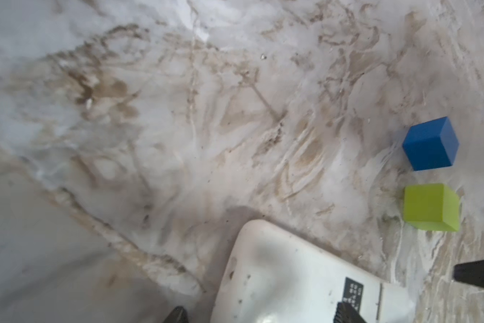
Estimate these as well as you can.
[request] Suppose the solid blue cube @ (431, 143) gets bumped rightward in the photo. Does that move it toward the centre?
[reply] no
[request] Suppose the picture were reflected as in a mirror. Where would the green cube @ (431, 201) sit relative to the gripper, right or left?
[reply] left
